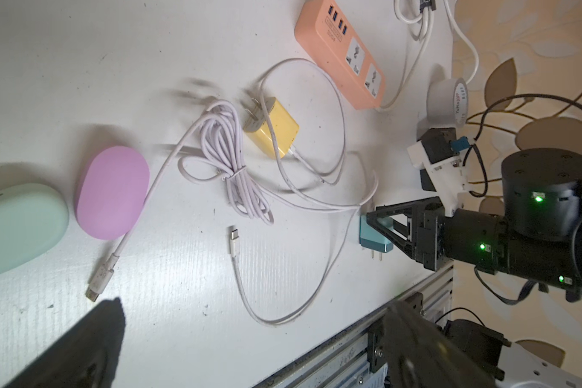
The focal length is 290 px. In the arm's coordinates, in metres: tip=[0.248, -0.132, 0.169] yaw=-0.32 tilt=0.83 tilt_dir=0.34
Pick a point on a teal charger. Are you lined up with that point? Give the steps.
Teal charger: pixel (5, 227)
Going straight down, the gripper lands at: (126, 233)
Gap right in the image ≈ -0.062 m
Gap up in the image ≈ 0.013 m
Image right, in the arm's axes = (cos(yaw), sin(yaw)) = (cos(-0.32), sin(-0.32)) = (0.949, -0.315)
Image up, in the arm's axes = (-sin(yaw), cos(yaw)) = (0.315, 0.949)
Move = gap right * image right + gap up * image up = -0.062 * (0.949, -0.315) + 0.013 * (0.315, 0.949) = (-0.055, 0.032) m
Goal = tip + move = (0.248, -0.132) + (-0.055, 0.032) = (0.193, -0.100) m
Distance to move = sqrt((-0.055)^2 + 0.032^2) = 0.064 m
Lined up (within 0.02 m)? 0.064 >= 0.02, so no
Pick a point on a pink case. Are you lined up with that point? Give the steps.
Pink case: pixel (116, 178)
Going straight down, the gripper lands at: (126, 233)
Gap right in the image ≈ -0.007 m
Gap up in the image ≈ 0.036 m
Image right, in the arm's axes = (cos(yaw), sin(yaw)) = (cos(-0.32), sin(-0.32)) = (0.949, -0.315)
Image up, in the arm's axes = (-sin(yaw), cos(yaw)) = (0.315, 0.949)
Move = gap right * image right + gap up * image up = -0.007 * (0.949, -0.315) + 0.036 * (0.315, 0.949) = (0.005, 0.036) m
Goal = tip + move = (0.248, -0.132) + (0.005, 0.036) = (0.253, -0.096) m
Distance to move = sqrt(0.005^2 + 0.036^2) = 0.036 m
Lined up (within 0.02 m)? 0.036 >= 0.02, so no
